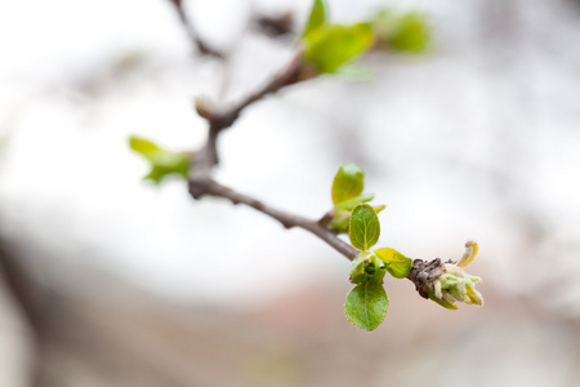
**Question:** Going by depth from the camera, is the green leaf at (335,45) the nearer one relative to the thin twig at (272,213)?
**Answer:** no

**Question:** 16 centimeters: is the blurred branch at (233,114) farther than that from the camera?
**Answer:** yes

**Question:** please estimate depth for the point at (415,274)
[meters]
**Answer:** about 0.208 meters

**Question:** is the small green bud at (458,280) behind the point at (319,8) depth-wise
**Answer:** no

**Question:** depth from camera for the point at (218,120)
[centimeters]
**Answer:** about 29.1 centimeters

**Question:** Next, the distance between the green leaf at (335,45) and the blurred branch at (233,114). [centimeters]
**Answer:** about 4.2 centimeters

